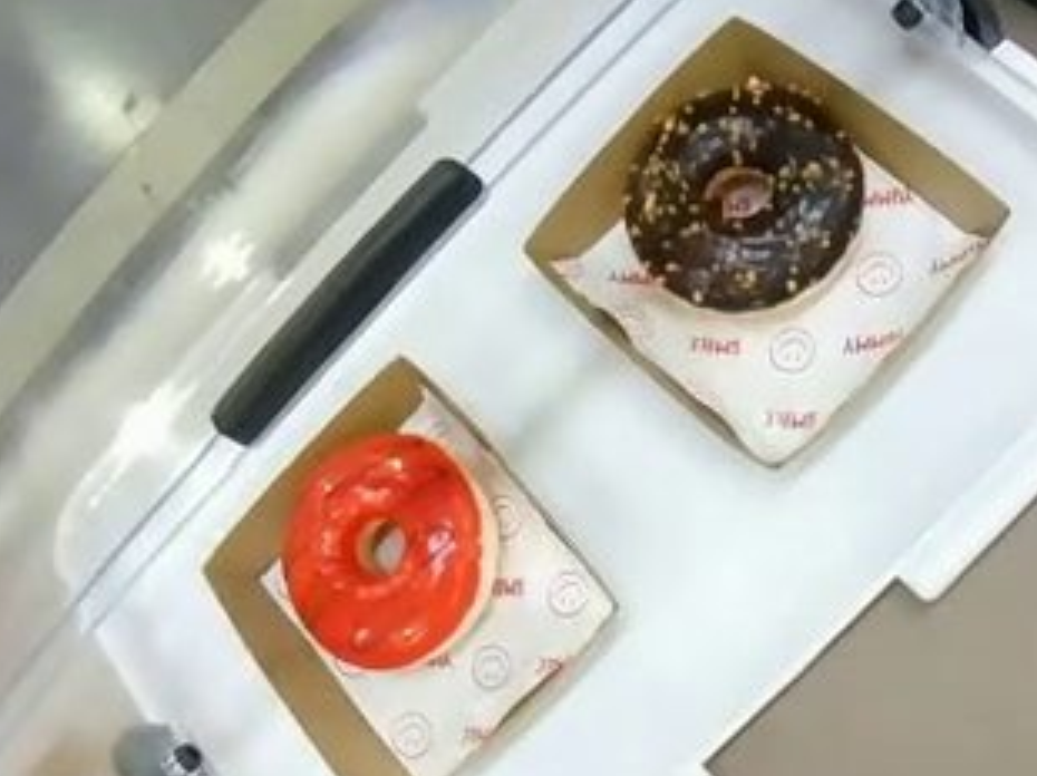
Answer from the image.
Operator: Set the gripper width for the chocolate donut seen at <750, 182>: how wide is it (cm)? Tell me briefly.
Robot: The breadth of the chocolate donut seen at <750, 182> is about 9.2 cm.
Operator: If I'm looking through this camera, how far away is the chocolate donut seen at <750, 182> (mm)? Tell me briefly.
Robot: The depth of the chocolate donut seen at <750, 182> is 453 mm.
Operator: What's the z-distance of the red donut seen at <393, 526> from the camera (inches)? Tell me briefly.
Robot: The camera sees the red donut seen at <393, 526> at a depth of 18.8 in.
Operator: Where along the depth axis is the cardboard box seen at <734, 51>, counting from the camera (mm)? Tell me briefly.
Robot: The distance between the lens and the cardboard box seen at <734, 51> is 466 mm.
